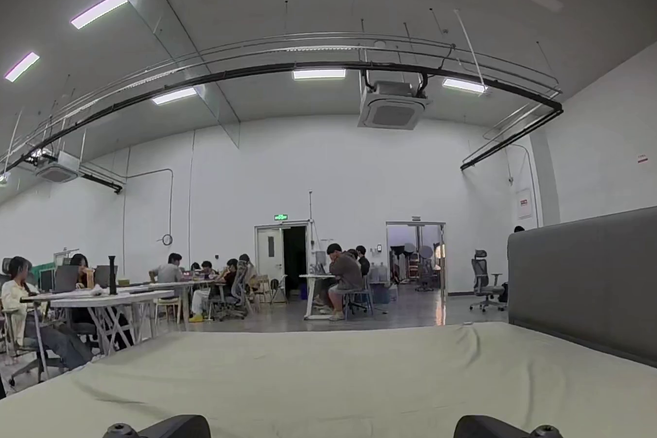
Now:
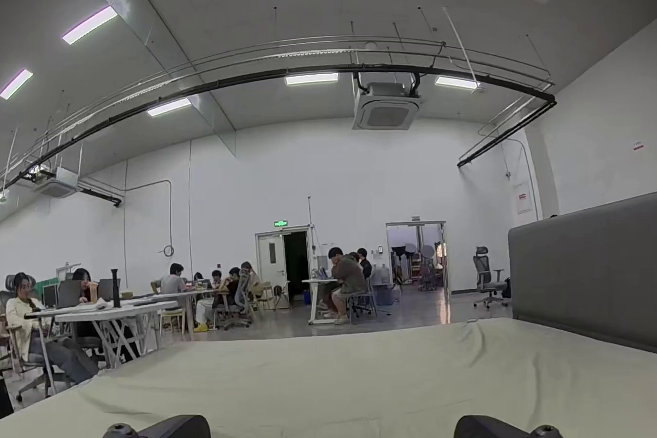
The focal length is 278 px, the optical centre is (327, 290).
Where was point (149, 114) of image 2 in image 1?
[153, 102]
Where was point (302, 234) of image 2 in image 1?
[302, 229]
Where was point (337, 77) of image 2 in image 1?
[345, 74]
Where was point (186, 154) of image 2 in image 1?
[189, 143]
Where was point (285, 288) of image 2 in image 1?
[282, 282]
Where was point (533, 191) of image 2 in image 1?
[535, 198]
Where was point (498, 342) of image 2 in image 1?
[493, 346]
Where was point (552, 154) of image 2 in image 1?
[556, 162]
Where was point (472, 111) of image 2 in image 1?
[478, 115]
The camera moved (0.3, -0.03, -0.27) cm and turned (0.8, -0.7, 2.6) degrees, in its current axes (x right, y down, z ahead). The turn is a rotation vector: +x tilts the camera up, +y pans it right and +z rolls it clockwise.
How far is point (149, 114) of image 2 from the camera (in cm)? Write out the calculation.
Match in image 1: (153, 102)
Lens distortion: too large to triangulate
Estimated depth ≈ 510.6 cm
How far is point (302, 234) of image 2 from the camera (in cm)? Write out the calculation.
Match in image 1: (302, 229)
Lens distortion: small
With the camera's turn undone = (302, 229) rotated by (-0.8, 0.7, -2.6) degrees = (303, 234)
Parallax in x = 303 − 302 = 1 px, too small to triangulate
Estimated depth ≈ 727.0 cm
